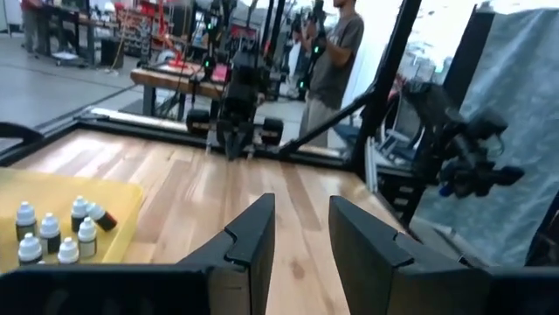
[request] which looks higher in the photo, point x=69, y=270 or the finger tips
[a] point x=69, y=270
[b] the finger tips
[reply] [b]
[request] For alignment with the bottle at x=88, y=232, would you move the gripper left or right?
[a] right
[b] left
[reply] [b]
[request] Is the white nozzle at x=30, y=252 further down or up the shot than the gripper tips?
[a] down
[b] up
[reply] [a]
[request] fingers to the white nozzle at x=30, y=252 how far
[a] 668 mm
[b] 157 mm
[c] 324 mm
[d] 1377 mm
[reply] [c]
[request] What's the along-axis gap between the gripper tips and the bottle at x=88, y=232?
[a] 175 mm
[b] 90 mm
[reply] [a]
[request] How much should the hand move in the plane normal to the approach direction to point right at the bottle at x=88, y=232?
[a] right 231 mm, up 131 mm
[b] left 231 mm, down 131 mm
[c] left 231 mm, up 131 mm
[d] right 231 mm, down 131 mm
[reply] [b]
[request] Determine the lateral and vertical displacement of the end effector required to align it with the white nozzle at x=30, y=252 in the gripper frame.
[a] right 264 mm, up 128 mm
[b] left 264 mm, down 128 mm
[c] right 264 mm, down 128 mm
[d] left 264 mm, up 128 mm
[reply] [b]
